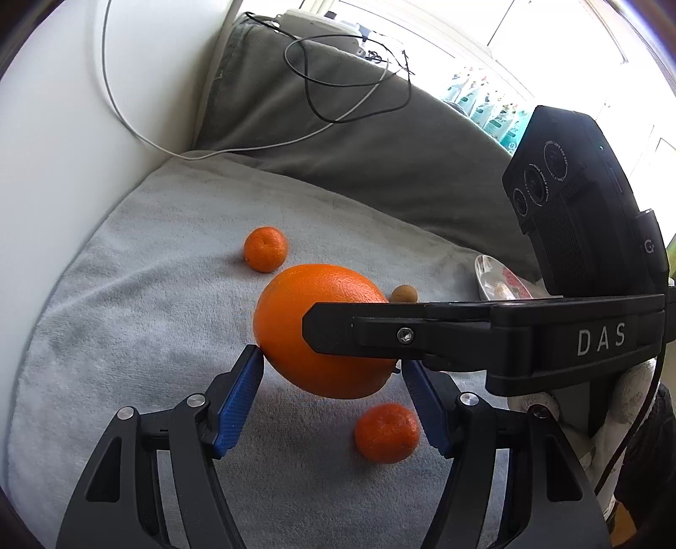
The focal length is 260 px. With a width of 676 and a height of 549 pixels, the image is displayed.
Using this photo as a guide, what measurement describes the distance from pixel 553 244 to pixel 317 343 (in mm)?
121

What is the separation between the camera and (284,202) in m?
0.28

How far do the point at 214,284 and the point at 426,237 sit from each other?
0.30 meters

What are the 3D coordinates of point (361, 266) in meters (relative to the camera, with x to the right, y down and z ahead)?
(0.029, -0.015, 0.264)

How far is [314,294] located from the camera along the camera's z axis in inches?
4.23

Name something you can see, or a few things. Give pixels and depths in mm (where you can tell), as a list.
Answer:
- grey mat (127, 317): 130 mm
- small mandarin (386, 433): 128 mm
- large orange (296, 320)

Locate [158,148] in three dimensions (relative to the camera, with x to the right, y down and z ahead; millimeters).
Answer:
(-190, -145, 208)

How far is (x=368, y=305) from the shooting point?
0.08m

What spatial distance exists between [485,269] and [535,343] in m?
0.37

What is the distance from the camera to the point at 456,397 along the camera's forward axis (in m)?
0.07

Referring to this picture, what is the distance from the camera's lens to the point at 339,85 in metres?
0.24

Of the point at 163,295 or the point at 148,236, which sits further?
the point at 148,236

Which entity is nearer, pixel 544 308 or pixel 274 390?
pixel 544 308

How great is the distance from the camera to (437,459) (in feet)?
0.47

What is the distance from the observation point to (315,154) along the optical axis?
33.5cm

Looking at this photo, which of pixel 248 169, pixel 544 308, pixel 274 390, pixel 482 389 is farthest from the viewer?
pixel 248 169

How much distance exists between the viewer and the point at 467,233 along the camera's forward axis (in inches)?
17.06

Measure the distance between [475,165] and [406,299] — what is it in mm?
276
